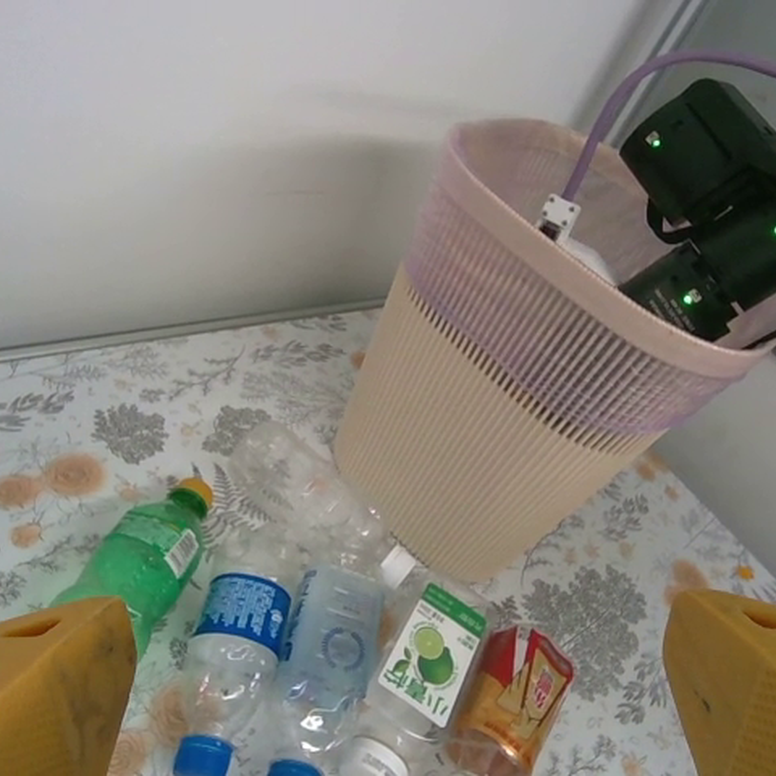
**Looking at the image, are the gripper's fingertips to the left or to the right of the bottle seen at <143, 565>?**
Right.

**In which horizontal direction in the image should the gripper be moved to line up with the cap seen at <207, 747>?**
Left.

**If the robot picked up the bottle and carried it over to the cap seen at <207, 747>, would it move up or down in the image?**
Down.

